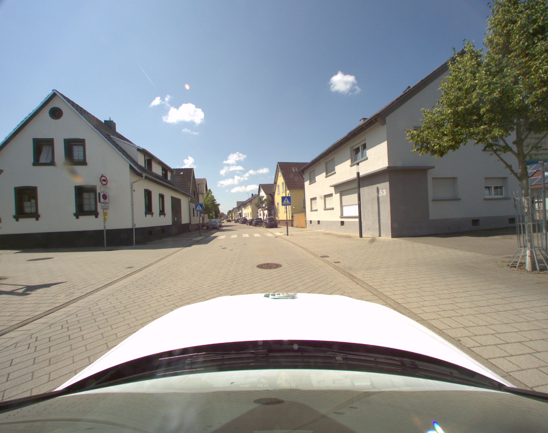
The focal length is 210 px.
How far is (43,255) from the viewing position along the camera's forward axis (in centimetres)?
1038

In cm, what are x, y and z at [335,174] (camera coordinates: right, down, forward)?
(472, -334, 1688)

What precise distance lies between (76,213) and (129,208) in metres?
2.94

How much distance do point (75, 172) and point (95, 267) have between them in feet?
29.3

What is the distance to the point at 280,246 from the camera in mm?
10420

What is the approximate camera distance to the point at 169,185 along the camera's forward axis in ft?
57.6

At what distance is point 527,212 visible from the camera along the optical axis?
477 cm

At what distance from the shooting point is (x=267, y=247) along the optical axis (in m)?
10.0

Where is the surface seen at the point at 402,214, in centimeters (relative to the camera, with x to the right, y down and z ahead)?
(684, -5, 1130)

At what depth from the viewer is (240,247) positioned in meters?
10.5

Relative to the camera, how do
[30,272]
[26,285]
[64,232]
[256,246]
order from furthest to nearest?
[64,232] → [256,246] → [30,272] → [26,285]

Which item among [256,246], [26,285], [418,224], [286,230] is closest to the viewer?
[26,285]

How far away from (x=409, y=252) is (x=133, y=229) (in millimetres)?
14704

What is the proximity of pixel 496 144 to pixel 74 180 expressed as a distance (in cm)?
1909

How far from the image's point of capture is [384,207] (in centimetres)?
1158

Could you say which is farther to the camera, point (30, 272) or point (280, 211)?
point (280, 211)

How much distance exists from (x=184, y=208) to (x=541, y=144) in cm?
2708

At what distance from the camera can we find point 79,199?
41.0ft

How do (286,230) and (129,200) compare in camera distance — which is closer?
(129,200)

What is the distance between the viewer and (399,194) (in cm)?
1128

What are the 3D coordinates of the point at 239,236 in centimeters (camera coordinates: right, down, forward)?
(-332, 178, 1766)

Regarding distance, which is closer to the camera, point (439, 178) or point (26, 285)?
point (26, 285)

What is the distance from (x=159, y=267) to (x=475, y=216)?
1665cm
